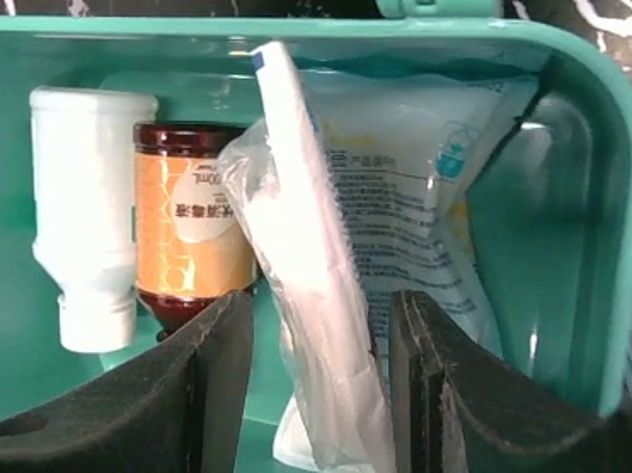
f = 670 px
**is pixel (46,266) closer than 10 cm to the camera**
No

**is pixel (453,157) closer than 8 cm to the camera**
No

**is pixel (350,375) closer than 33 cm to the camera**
Yes

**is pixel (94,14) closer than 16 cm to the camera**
No

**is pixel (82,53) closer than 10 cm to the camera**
No

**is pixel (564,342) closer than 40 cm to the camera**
Yes

